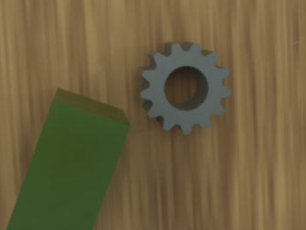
What is the true 3D distance from the gear at x=202, y=95 to the block at x=69, y=172? -> Roughly 0.057 metres in a straight line.
i need the depth for the gear at x=202, y=95 -> Estimated at 0.221 metres.
How far into the scene is the block at x=69, y=172, counting from the camera? -> The depth is 0.194 metres.
How far off is the point at x=34, y=143 from whoever took this picture? -> Its depth is about 0.230 metres.
I'd like to know the distance between the point at x=264, y=186 and the point at x=53, y=10. -> My estimate is 0.108 metres.
the depth at the point at x=100, y=85? -> It's roughly 0.230 metres from the lens.
How far from the camera would you say the point at x=284, y=36 is? -> 0.235 metres from the camera.
